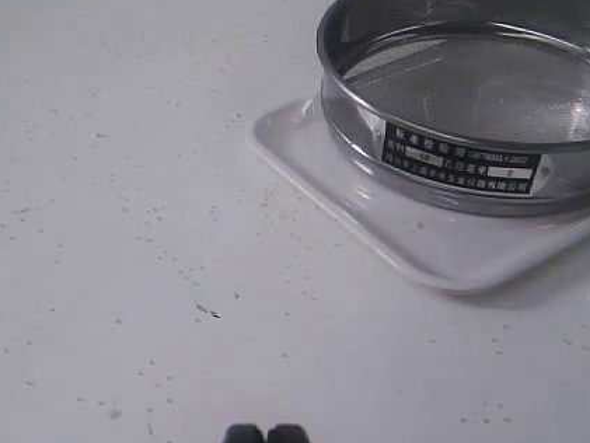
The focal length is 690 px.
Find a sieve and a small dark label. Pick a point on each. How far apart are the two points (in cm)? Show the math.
Sieve: pixel (488, 98), depth ≈ 42.6 cm
Small dark label: pixel (435, 160), depth ≈ 33.9 cm
Difference in the image plane ≈ 7.7 cm
Depth difference = 42.6 - 33.9 = 8.7 cm
Total distance = sqrt(difference in the image plane^2 + depth difference^2) = sqrt(7.7^2 + 8.7^2) = 11.6 cm
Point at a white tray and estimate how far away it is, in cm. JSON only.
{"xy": [457, 253], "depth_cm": 34.1}
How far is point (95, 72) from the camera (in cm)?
49.2
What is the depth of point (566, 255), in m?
0.34
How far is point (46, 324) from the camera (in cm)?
31.6
